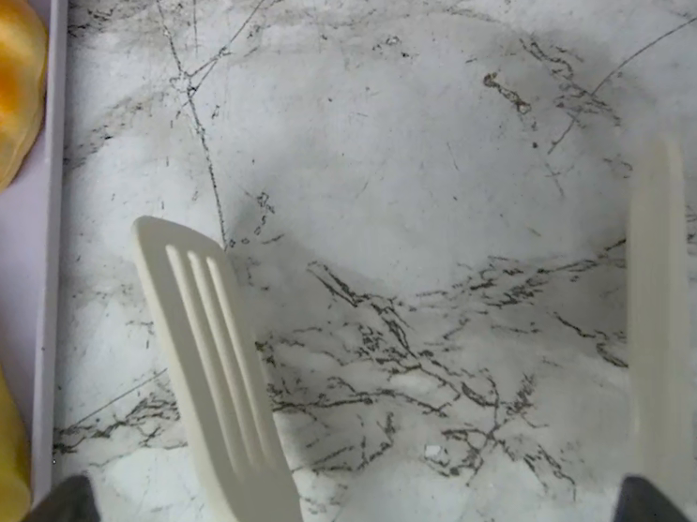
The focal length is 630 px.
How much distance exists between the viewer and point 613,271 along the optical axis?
0.196m

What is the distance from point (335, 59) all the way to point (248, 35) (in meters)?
0.036

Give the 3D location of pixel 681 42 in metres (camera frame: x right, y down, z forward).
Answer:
(0.112, -0.069, 0.202)

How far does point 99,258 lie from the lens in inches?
9.01

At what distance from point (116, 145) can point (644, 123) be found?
187mm

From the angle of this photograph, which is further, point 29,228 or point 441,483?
point 29,228

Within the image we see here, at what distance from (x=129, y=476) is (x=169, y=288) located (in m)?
0.077

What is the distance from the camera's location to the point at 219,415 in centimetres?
17.0

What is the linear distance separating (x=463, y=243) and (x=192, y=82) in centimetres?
11.5

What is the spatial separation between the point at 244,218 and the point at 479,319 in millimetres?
86

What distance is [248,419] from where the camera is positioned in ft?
0.596

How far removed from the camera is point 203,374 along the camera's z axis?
0.557ft

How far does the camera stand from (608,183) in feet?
0.656

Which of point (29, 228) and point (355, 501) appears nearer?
point (355, 501)

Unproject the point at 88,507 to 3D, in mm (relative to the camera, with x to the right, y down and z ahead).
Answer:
(-36, 31, 94)

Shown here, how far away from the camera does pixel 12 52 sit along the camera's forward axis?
0.723 feet

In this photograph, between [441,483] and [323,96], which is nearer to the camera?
[441,483]

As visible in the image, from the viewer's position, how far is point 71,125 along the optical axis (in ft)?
0.785

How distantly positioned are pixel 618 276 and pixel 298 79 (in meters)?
0.125

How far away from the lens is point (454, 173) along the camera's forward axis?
0.687 ft

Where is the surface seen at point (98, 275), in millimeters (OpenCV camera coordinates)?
(-88, 3, 228)
